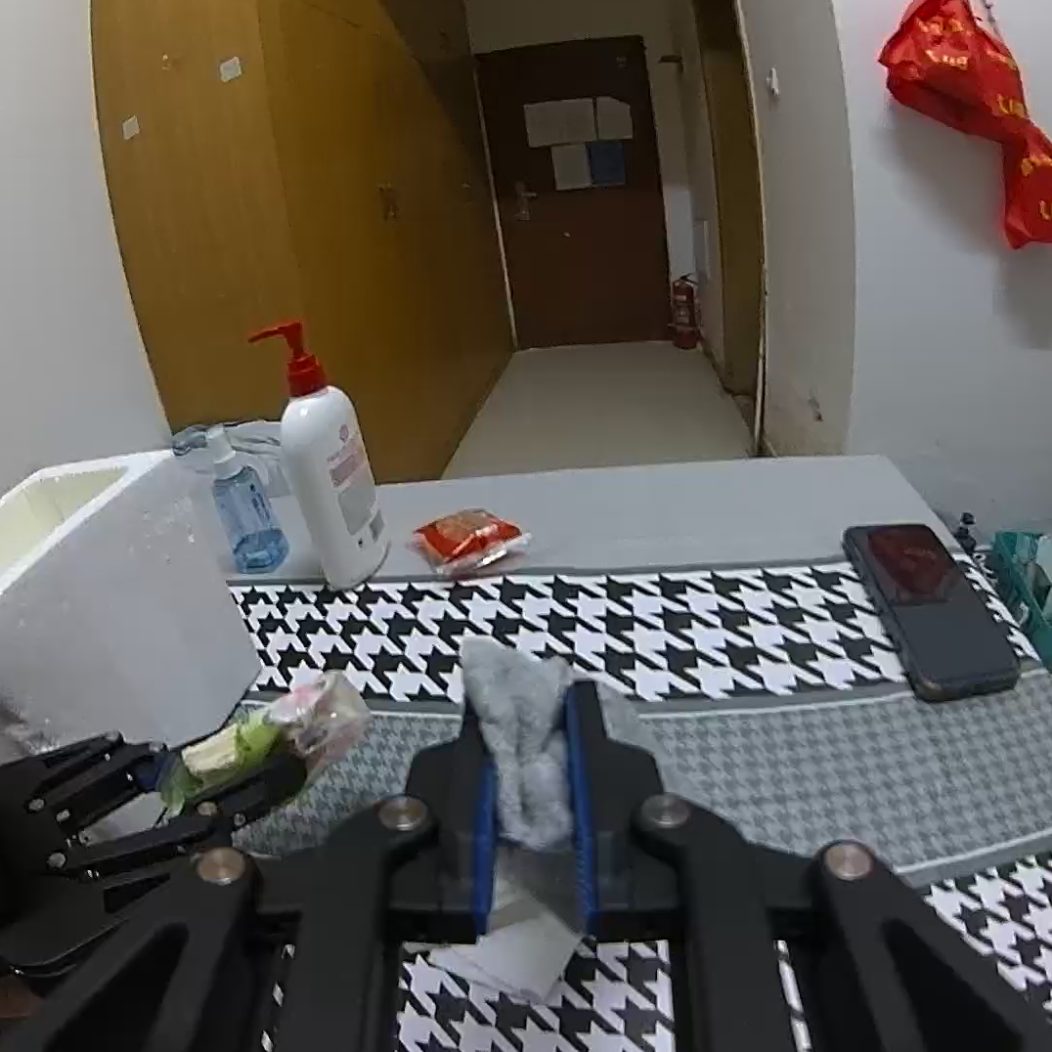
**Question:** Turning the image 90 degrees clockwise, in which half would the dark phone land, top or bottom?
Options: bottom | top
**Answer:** bottom

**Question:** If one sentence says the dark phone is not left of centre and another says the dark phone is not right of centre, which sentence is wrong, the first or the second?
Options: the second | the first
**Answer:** the second

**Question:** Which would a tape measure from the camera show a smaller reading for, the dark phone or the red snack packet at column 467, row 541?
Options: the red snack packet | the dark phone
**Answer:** the dark phone

